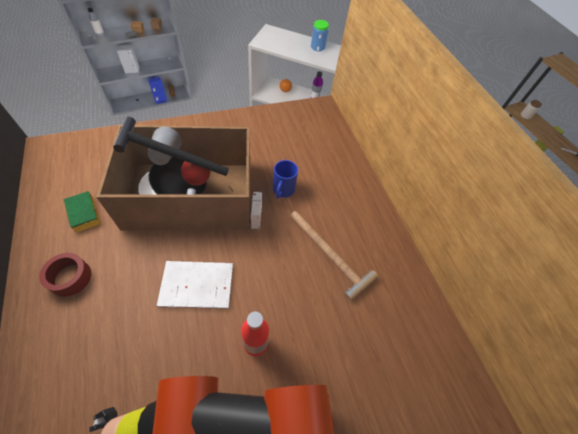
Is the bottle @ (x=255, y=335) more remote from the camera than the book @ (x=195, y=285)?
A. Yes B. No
B. No
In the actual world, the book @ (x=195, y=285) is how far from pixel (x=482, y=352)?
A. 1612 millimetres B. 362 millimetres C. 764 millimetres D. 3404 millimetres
C. 764 millimetres
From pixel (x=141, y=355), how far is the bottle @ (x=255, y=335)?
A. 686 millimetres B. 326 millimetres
B. 326 millimetres
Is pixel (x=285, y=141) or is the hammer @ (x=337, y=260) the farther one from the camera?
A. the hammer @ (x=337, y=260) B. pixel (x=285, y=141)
B. pixel (x=285, y=141)
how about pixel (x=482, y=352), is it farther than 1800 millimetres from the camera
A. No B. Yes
A. No
